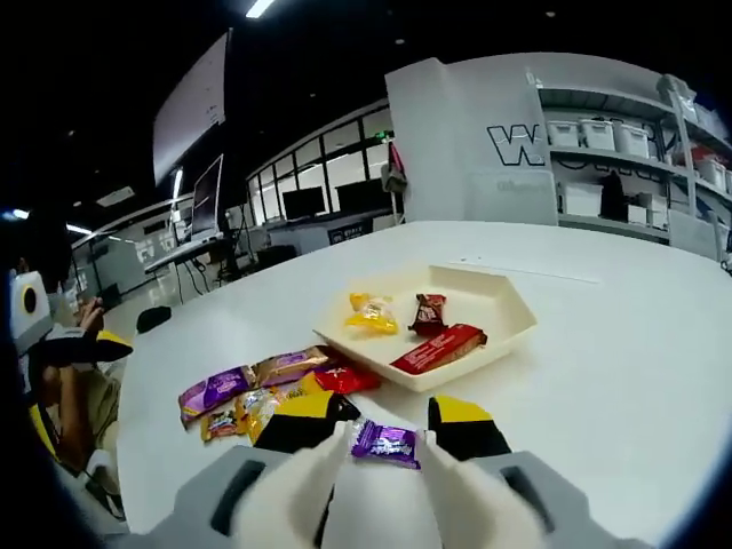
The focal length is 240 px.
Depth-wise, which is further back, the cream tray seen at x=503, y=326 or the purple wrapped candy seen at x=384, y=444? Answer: the cream tray
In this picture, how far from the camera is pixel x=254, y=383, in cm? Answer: 17.5 cm
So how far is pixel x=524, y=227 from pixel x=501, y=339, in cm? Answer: 74.4 cm
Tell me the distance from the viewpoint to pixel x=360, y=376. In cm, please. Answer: 17.2 cm
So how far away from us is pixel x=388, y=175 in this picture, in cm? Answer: 247.9 cm
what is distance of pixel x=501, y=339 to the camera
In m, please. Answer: 0.202 m
